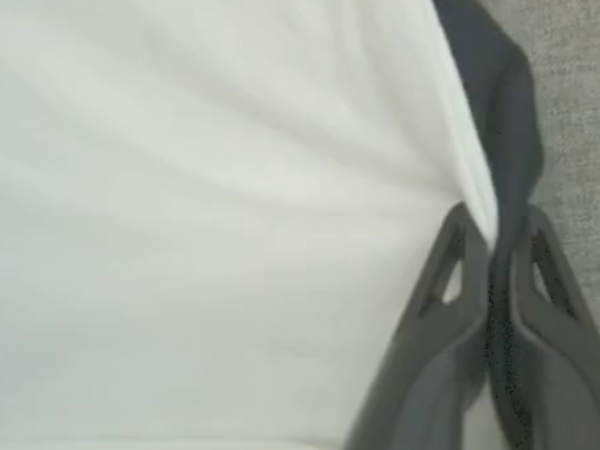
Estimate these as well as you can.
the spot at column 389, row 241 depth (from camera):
0.134m
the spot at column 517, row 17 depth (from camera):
0.127m
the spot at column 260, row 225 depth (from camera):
0.148m
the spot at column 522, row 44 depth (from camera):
0.125m
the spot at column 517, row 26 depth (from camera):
0.127m
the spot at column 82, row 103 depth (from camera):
0.171m
